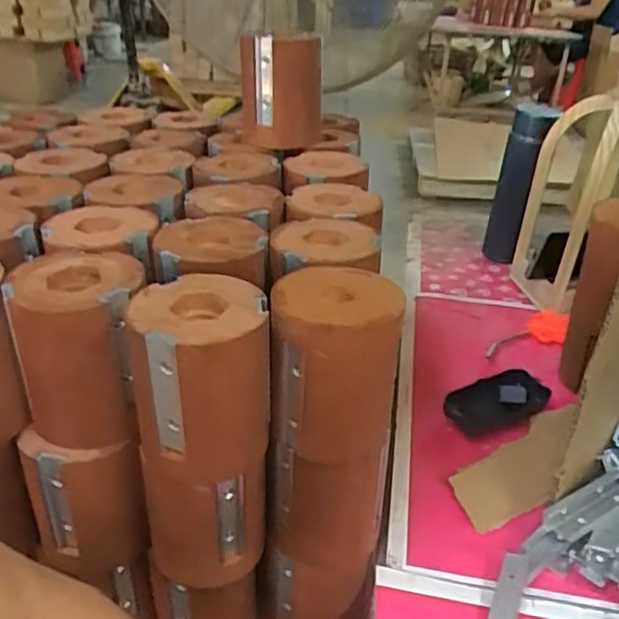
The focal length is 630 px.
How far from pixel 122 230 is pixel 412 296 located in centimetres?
47.7

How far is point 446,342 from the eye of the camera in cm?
72.7

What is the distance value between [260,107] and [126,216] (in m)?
0.220

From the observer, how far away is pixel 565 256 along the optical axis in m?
0.773

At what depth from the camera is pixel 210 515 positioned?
38.5 cm

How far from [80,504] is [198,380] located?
0.145 m

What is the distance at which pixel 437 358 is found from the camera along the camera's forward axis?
2.273 ft

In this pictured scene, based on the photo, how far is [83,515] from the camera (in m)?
0.413

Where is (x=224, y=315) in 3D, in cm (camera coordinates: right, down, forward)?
(-4.7, 0.3, 34.5)

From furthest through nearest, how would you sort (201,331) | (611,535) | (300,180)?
(300,180), (611,535), (201,331)

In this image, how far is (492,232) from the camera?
0.921m

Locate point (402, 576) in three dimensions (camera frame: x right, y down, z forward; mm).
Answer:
(69, 199, 465)

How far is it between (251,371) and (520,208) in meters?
0.660

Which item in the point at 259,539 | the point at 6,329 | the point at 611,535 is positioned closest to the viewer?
the point at 6,329

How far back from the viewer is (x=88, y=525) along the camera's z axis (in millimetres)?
419

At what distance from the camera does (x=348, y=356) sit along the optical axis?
347 mm

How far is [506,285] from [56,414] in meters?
0.646

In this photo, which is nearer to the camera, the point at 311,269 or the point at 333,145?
the point at 311,269

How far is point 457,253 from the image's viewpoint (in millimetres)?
953

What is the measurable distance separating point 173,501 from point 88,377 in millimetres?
93

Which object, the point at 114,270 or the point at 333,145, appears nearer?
the point at 114,270

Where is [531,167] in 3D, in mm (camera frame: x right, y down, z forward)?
(303, -194, 853)

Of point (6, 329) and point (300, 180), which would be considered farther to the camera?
point (300, 180)
